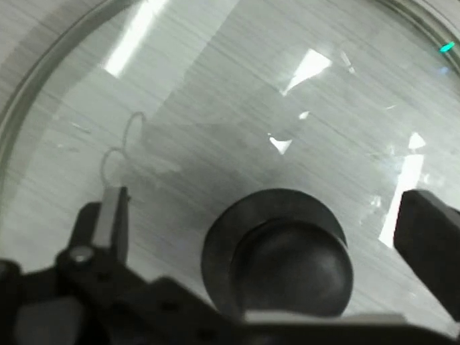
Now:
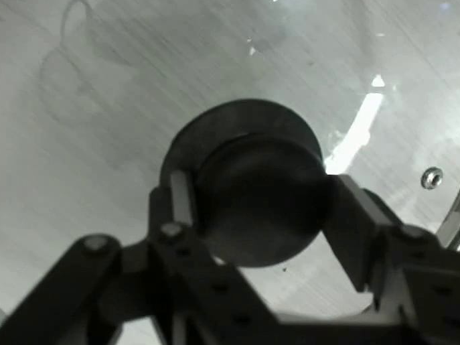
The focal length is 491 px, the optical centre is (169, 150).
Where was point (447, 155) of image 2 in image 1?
out of view
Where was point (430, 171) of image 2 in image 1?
out of view
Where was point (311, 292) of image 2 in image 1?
out of view
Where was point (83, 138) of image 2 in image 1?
out of view
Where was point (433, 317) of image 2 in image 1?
on the gripper
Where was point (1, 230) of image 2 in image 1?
out of view
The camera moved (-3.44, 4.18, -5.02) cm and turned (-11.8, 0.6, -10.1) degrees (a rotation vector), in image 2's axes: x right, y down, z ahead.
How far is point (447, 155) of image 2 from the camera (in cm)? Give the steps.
Match in image 1: out of view, so can't triangulate
Estimated depth ≈ 31.6 cm
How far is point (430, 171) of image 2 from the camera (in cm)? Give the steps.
Match in image 1: out of view, so can't triangulate
Estimated depth ≈ 32.0 cm
